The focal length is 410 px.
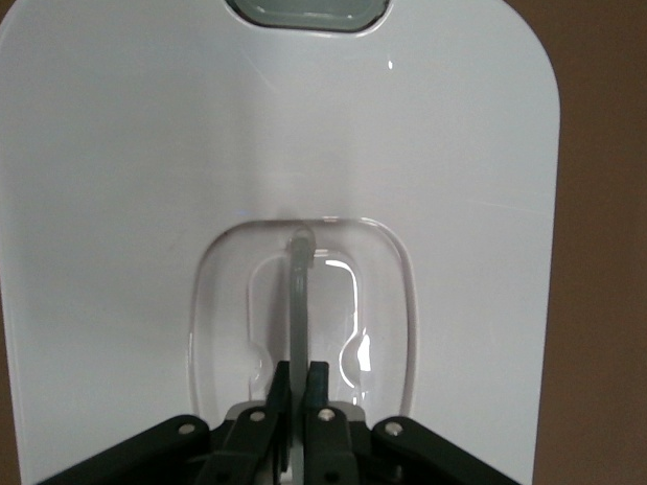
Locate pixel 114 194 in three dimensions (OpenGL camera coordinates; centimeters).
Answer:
(-8.6, 2.0, -16.8)

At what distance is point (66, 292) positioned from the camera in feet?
0.554

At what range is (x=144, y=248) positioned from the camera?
0.172m

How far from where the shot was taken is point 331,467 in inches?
3.49

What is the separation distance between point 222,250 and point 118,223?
1.72 inches

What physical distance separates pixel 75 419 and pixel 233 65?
168 millimetres

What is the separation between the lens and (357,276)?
0.191m

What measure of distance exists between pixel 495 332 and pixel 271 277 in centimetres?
11.7

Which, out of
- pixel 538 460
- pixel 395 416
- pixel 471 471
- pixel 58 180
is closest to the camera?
pixel 471 471

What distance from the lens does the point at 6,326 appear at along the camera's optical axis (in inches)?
6.59

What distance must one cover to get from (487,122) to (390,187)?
0.186 feet

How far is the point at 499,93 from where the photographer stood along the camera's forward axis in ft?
0.625

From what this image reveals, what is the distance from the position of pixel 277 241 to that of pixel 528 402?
0.158 metres

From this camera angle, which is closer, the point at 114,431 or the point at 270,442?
the point at 270,442

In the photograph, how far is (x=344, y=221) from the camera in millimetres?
187

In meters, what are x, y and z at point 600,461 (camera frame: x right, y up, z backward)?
(0.244, -0.193, -0.350)

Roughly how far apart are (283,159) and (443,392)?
0.459 feet

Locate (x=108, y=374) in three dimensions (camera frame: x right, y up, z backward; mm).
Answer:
(-94, -58, -176)

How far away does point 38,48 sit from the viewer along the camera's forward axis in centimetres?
15.8

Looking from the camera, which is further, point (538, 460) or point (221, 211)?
point (538, 460)

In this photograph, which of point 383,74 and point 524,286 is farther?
point 524,286

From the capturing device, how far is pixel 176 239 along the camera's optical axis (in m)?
0.174

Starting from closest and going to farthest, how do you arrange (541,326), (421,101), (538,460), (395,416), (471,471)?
1. (471,471)
2. (395,416)
3. (421,101)
4. (541,326)
5. (538,460)
